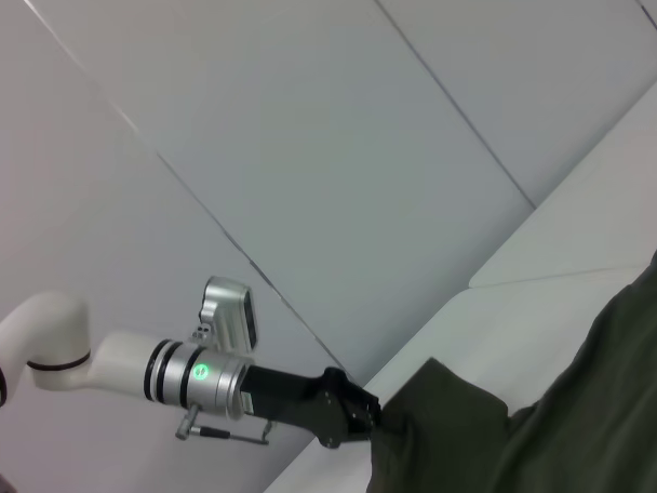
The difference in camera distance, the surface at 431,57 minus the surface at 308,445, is 0.154m.
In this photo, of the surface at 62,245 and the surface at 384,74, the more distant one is the surface at 384,74.
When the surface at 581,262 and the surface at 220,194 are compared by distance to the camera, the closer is the surface at 581,262.
